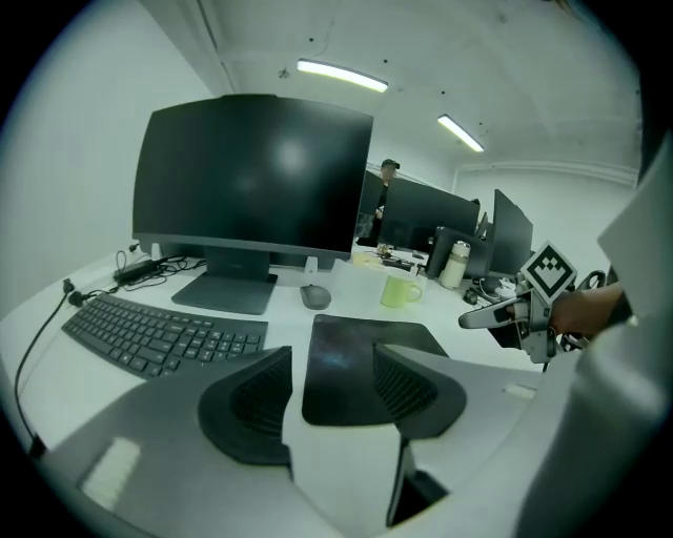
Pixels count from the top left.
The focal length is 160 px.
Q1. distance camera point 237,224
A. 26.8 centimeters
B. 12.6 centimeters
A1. A

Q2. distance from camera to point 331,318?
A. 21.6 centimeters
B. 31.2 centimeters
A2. B

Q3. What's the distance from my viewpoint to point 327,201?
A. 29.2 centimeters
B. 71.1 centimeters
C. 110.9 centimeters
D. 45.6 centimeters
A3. A

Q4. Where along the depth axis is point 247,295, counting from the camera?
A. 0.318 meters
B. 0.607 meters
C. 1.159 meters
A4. A

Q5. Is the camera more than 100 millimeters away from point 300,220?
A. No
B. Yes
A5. B

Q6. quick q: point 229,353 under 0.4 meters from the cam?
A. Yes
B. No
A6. A

